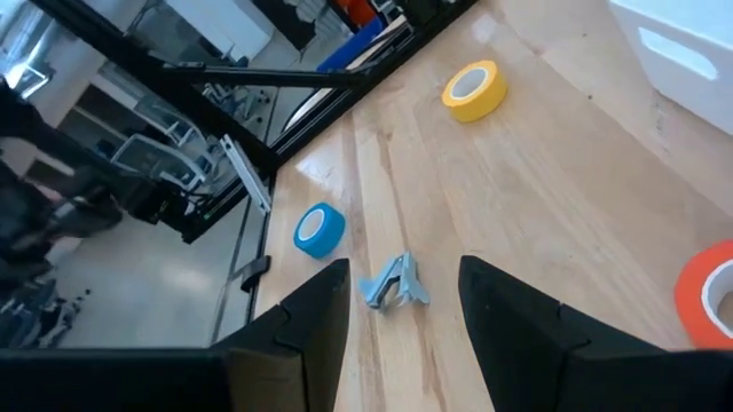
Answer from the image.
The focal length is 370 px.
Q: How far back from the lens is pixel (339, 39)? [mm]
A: 2687
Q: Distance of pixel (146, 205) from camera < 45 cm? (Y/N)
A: N
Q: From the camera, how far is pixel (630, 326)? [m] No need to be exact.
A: 0.19
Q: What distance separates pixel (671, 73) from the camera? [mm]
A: 219
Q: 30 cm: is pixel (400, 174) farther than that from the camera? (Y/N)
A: Y
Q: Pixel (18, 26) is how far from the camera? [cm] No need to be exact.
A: 351
